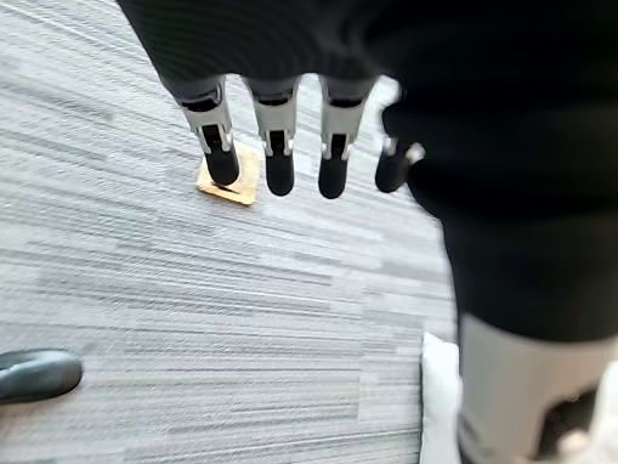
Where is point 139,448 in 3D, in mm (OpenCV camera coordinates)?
(-260, 334, 584)

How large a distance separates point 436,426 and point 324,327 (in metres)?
0.370

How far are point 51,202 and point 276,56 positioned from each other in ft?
2.030

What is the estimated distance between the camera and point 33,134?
1.890 feet

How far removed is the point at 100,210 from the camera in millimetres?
604

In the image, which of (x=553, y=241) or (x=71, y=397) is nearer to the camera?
(x=553, y=241)

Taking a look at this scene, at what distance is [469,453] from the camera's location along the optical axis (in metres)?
0.083

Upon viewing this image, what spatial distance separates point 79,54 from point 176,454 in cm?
64.6

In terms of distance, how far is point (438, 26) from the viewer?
4.3 centimetres

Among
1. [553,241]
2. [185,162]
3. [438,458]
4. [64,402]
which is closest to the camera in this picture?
[553,241]

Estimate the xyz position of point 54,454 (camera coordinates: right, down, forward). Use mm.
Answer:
(-352, 309, 533)

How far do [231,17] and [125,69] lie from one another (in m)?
0.692

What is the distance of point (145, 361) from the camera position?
60.6 cm

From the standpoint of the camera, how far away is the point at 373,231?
89.3cm

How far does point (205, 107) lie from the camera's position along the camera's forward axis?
134 mm

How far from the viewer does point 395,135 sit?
0.069 metres

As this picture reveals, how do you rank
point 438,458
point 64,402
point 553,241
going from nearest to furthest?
point 553,241
point 64,402
point 438,458

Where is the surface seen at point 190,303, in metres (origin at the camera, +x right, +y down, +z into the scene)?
(-0.201, 0.122, 0.652)

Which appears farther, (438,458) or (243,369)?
(438,458)

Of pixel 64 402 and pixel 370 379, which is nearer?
pixel 64 402

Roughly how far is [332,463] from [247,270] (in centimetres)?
43.8

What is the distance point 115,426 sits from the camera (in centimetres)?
57.3

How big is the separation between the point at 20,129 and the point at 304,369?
60.4cm
